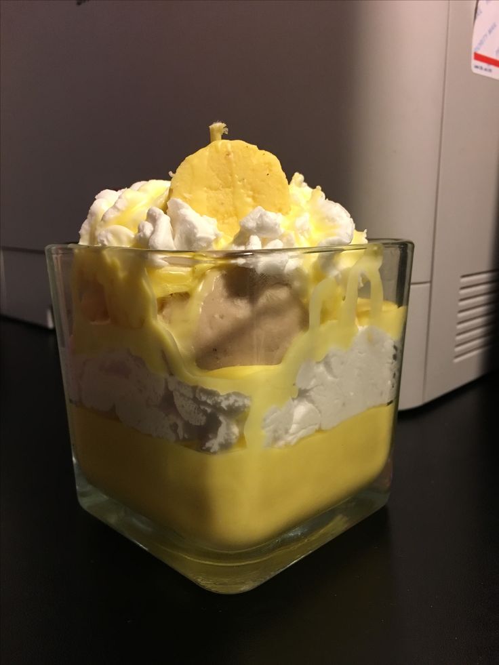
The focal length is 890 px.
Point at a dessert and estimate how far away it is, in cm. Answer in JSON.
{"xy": [230, 350], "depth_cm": 23.3}
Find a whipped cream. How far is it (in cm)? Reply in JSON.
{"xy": [230, 410], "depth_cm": 23.2}
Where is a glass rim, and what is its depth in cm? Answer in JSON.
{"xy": [226, 251], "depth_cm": 22.9}
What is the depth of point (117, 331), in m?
0.252
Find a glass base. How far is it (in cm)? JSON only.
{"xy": [237, 561], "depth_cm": 24.6}
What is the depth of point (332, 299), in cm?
25.2
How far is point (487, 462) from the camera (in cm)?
33.6
